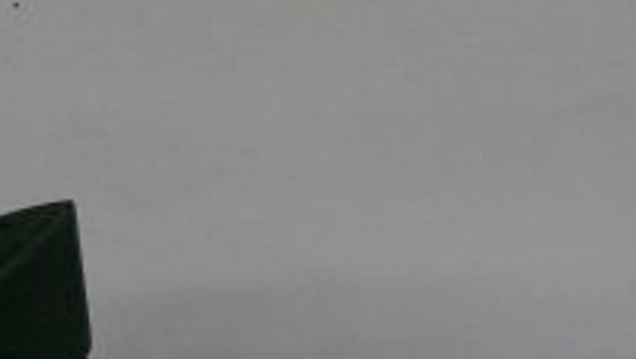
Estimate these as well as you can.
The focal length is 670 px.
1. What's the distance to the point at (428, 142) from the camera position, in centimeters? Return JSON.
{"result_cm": 23.1}
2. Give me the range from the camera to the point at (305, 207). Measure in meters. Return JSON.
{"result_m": 0.204}
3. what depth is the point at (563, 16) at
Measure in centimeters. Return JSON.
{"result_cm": 29.8}
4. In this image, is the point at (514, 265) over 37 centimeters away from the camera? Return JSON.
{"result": false}
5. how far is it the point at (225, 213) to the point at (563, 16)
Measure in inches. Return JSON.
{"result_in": 7.4}
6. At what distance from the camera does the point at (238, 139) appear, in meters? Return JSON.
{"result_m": 0.217}
